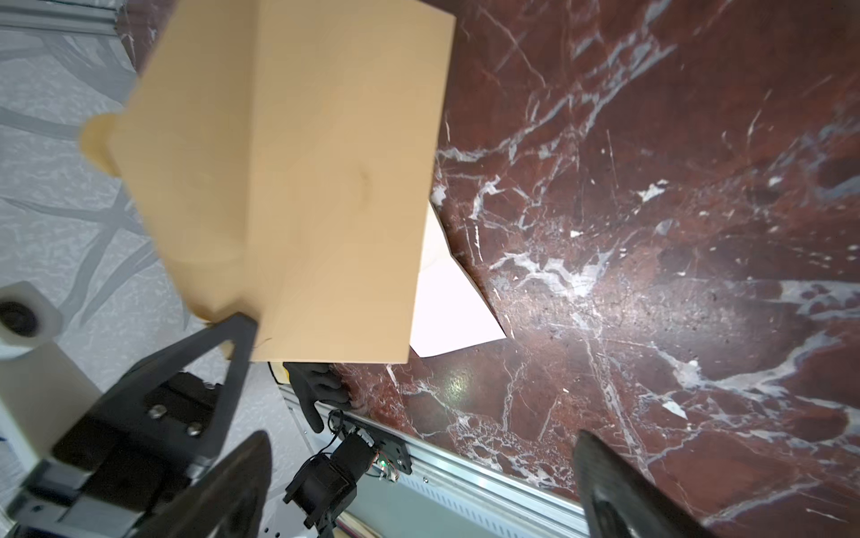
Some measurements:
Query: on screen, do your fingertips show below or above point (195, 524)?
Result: Above
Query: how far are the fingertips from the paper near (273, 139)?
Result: Approximately 16.3 cm
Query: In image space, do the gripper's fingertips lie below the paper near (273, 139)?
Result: Yes
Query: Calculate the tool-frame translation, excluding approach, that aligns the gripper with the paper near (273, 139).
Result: 8.4 cm to the left and 7.4 cm up
